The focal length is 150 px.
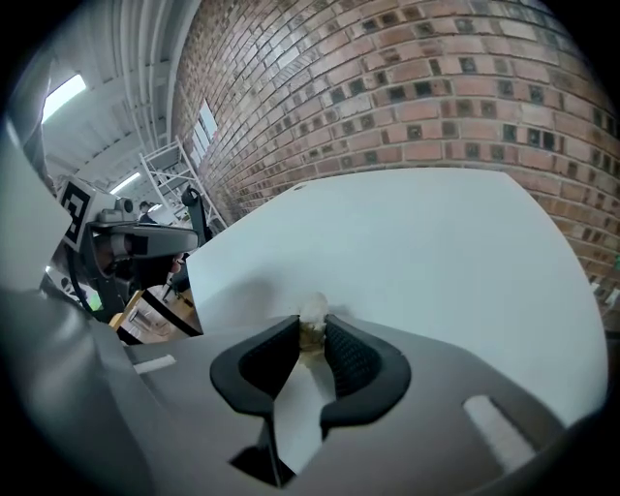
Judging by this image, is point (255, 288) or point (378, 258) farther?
point (255, 288)

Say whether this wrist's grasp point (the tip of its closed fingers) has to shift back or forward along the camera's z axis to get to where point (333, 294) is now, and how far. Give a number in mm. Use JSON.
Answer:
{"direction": "forward", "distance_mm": 36}

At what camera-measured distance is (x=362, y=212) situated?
0.25 metres

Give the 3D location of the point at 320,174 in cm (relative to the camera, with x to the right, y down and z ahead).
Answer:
(3.4, -31.5, 62.5)

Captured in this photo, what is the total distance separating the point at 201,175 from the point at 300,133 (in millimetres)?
1954

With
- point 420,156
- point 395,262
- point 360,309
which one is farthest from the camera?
point 420,156

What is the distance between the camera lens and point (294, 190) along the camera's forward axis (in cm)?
60.7

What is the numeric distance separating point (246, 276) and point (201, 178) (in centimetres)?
239.1

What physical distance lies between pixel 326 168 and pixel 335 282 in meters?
0.57

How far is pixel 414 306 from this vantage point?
0.10 m

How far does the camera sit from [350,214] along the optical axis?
264mm

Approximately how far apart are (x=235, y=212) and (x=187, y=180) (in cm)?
128.9

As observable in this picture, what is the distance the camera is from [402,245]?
6.33 inches

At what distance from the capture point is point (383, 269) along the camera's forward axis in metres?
0.14

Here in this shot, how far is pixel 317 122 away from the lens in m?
0.47

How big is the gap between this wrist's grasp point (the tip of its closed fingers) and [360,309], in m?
0.05

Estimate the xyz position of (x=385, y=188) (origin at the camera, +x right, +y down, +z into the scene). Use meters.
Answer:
(0.172, -0.132, 0.314)

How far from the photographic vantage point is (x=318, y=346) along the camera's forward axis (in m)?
0.10

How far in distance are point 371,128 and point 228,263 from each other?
0.56 metres

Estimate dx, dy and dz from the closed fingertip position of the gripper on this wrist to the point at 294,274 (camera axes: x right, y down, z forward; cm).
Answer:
(-1.7, -1.3, 8.0)

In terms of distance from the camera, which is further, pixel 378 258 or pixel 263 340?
pixel 378 258

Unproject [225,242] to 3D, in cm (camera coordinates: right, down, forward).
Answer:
(-24.7, -0.4, 37.6)

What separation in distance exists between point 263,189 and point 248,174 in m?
0.18

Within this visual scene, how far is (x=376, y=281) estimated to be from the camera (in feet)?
0.45

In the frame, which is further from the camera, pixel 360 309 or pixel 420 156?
pixel 420 156

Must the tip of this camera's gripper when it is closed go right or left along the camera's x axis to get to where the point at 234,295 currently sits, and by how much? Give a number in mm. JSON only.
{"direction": "left", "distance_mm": 104}

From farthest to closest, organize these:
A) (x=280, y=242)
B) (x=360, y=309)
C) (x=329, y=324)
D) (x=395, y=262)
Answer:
1. (x=280, y=242)
2. (x=395, y=262)
3. (x=360, y=309)
4. (x=329, y=324)
